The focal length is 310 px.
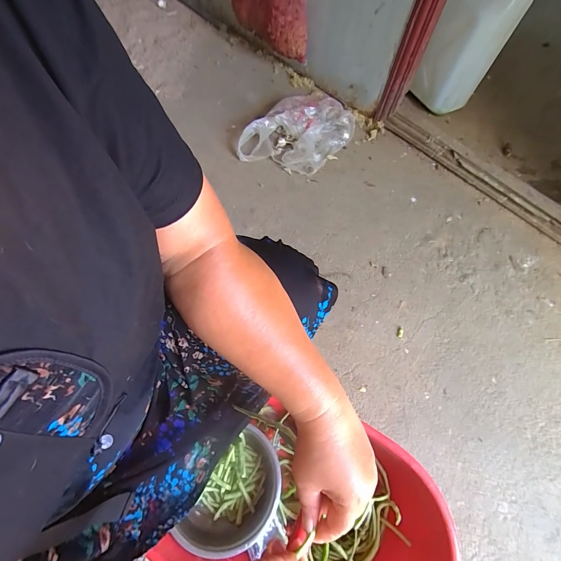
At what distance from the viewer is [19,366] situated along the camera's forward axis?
0.173m

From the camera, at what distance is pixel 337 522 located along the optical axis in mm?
270

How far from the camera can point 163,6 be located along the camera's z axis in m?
1.337

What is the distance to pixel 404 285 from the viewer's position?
2.802 ft

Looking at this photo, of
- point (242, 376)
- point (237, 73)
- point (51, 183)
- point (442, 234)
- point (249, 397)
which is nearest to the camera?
point (51, 183)

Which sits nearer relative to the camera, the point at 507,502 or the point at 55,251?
the point at 55,251

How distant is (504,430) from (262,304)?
2.536ft

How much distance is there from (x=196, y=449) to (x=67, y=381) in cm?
40.6

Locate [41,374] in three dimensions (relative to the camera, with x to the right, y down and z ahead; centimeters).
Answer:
(-14.1, 5.5, 18.2)

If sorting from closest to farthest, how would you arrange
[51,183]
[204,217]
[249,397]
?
[51,183]
[204,217]
[249,397]

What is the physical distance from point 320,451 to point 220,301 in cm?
15.7

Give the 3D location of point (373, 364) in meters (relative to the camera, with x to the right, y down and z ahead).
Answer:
(0.232, 0.210, 0.769)

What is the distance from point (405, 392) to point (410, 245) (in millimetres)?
412

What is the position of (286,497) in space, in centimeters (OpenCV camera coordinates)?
(1.1, 43.1, 61.1)

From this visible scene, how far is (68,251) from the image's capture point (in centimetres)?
17.5

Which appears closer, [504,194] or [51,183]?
[51,183]

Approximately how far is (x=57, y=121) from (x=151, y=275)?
0.348 feet

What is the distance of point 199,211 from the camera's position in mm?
255

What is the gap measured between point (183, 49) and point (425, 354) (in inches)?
55.66

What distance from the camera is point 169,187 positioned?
225mm

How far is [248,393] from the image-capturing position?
0.432 meters

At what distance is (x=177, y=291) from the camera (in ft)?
0.915

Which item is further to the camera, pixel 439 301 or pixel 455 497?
pixel 439 301
